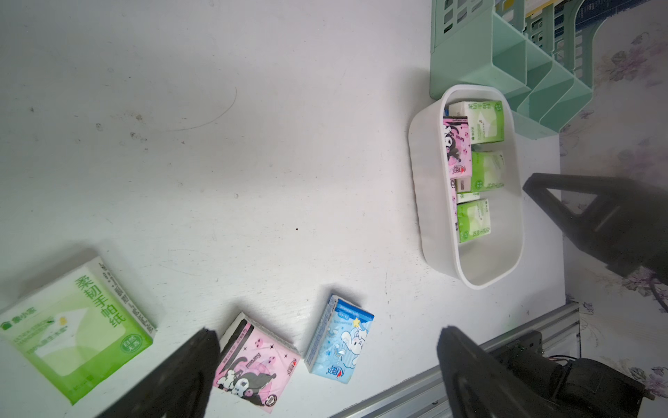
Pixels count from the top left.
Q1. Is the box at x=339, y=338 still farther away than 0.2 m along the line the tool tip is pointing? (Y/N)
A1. N.

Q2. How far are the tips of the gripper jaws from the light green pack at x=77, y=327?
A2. About 7.2 in straight-line.

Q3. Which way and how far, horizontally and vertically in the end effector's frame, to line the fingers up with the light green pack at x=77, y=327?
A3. Go 6.7 in to the left and 2.0 in down.

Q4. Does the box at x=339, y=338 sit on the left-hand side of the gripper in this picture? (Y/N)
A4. N.

